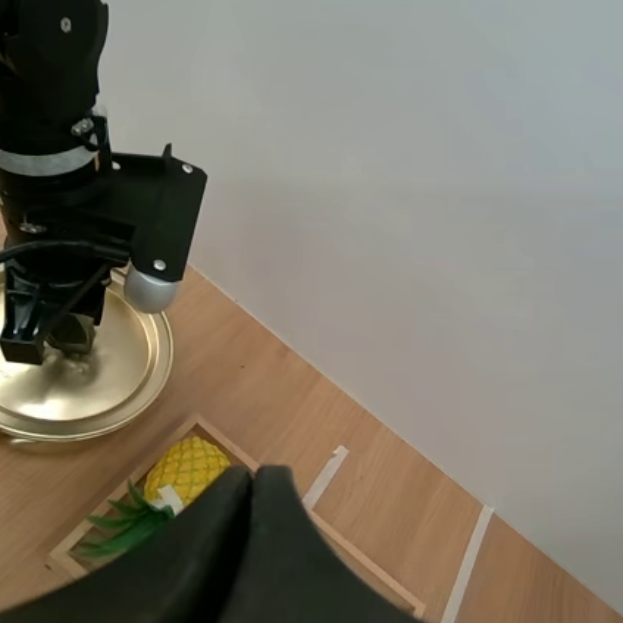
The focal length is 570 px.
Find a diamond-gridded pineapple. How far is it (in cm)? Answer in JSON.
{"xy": [194, 460], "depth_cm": 42.7}
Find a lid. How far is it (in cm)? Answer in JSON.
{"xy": [77, 397], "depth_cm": 41.3}
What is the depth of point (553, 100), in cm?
36.0
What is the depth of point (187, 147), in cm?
53.3
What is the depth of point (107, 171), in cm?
31.6
